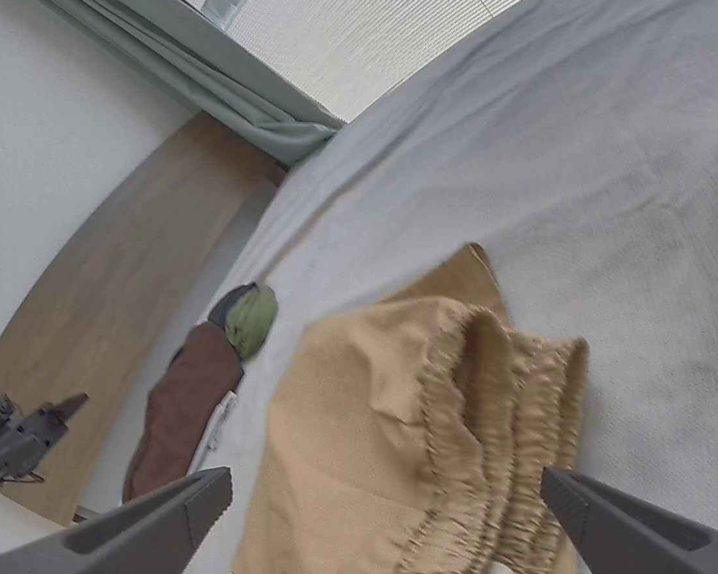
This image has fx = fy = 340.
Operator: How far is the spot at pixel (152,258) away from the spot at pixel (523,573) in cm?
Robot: 116.2
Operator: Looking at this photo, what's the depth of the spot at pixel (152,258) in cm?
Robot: 98.2
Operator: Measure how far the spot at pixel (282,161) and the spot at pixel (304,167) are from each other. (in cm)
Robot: 18.5
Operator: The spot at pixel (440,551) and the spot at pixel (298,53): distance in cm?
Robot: 138.5
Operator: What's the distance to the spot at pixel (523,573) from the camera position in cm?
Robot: 9.4
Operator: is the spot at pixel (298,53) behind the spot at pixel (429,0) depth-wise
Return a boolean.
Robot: true
